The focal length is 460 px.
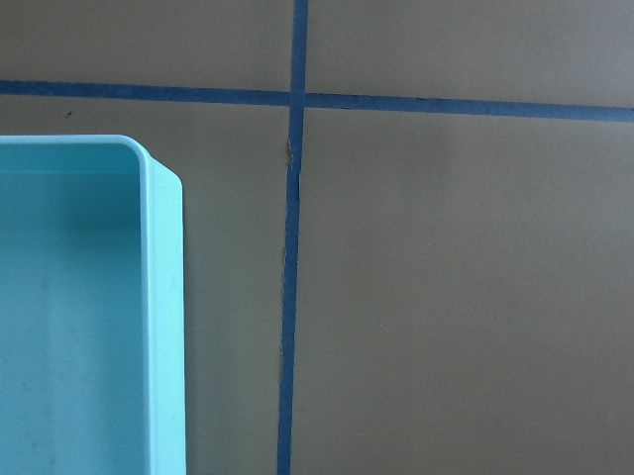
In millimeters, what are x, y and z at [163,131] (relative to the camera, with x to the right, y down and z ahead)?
(-110, -75, 326)

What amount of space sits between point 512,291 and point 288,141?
0.653ft

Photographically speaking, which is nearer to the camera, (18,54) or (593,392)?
(18,54)

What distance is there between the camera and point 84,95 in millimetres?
323

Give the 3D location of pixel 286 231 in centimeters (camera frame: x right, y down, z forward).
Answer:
(-2.3, -0.4, 33.3)

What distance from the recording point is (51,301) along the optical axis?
326 millimetres

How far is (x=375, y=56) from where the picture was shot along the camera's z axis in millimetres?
328

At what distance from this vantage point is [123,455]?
0.334 metres

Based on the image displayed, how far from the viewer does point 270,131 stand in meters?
0.328

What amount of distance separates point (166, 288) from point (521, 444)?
0.938 feet

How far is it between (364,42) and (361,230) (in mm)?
135

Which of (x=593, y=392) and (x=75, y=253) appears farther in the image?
(x=593, y=392)

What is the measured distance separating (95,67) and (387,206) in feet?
0.752

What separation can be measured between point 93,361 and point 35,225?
0.106 metres

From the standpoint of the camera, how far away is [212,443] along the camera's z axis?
339 mm

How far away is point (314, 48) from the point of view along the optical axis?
0.326 m

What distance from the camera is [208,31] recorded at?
12.72 inches

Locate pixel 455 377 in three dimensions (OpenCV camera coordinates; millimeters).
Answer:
(102, 106, 343)

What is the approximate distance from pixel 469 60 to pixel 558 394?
0.258m

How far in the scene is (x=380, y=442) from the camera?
0.344m
